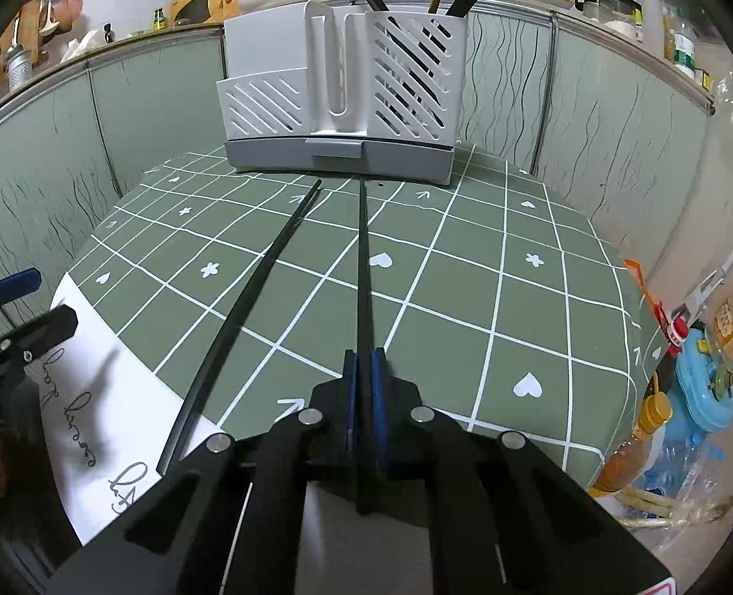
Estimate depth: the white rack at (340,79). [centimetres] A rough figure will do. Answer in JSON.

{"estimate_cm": 21}

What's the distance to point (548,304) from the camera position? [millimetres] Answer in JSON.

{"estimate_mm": 155}

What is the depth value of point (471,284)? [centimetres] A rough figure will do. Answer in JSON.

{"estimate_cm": 16}

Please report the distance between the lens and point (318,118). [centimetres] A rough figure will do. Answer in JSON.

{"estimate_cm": 24}

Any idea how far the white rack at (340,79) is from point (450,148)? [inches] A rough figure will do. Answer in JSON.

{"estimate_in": 5}

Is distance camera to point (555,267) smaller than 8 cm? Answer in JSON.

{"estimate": false}

